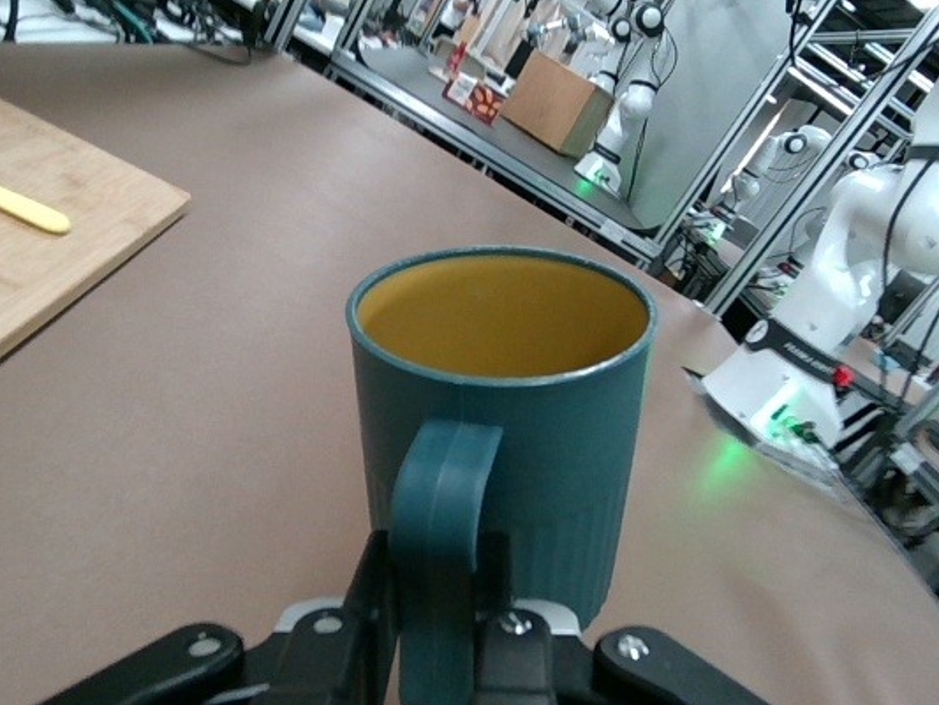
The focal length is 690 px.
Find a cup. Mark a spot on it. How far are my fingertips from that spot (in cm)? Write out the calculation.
Where the fingertips would meet: at (436, 570), depth ≈ 16.4 cm
Cup: at (499, 356), depth ≈ 22.5 cm
Forward = object depth − fingertip depth = 22.5 − 16.4 = 6.1 cm
Right of the fingertips ≈ 1.7 cm
Down from the fingertips ≈ -4.8 cm
Straight-line distance = √(forward² + right² + down²) = √(6.1² + 1.7² + (-4.8)²) = 7.9 cm
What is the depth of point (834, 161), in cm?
149.8
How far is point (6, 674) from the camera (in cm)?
23.0
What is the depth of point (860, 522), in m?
0.899
